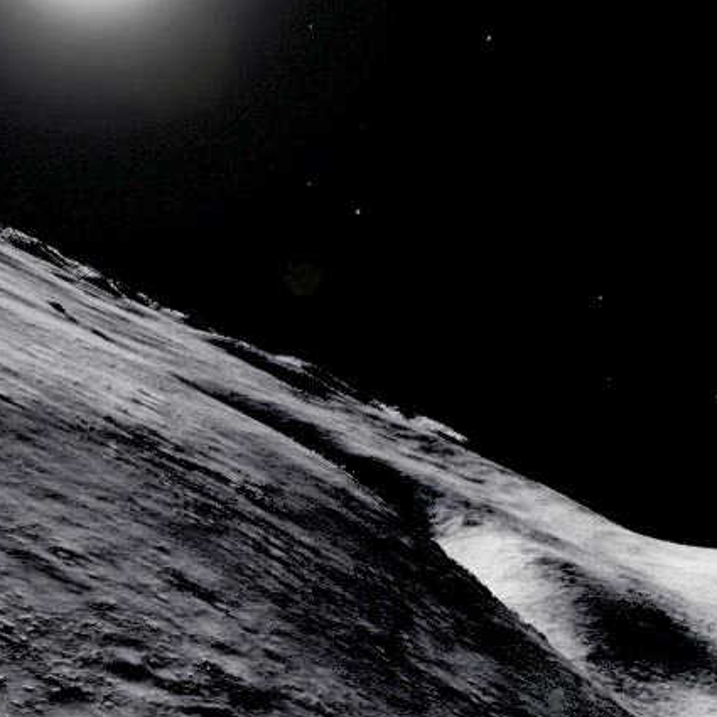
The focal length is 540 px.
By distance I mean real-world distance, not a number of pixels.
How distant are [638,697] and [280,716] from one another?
68.7m

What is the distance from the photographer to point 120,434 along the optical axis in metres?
18.6

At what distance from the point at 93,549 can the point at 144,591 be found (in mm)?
1343

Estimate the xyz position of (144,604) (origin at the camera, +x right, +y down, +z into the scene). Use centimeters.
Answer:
(-392, 455, 973)

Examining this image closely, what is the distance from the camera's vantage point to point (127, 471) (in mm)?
15608

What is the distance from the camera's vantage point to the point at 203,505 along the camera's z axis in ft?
54.4

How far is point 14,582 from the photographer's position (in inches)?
321

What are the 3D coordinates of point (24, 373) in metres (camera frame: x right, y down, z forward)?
(-11.98, 0.63, 19.37)

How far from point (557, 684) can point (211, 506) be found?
17964mm

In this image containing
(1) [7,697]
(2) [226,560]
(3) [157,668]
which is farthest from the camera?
(2) [226,560]

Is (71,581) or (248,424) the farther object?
(248,424)

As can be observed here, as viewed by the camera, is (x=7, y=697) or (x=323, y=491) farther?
(x=323, y=491)

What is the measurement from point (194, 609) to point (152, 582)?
1.00 m

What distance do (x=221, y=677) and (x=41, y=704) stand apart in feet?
11.0

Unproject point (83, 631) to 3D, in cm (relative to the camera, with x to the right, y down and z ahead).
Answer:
(-418, 419, 806)

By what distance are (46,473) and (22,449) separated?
108 centimetres

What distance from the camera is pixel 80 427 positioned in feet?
55.3

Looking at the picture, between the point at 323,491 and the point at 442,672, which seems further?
the point at 323,491

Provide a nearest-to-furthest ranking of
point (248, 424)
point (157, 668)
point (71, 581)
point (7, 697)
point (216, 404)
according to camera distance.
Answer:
point (7, 697), point (157, 668), point (71, 581), point (248, 424), point (216, 404)

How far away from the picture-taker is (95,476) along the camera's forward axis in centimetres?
1395

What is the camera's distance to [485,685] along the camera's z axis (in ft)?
57.8

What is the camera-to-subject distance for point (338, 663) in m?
12.4

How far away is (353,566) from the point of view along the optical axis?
2028 cm
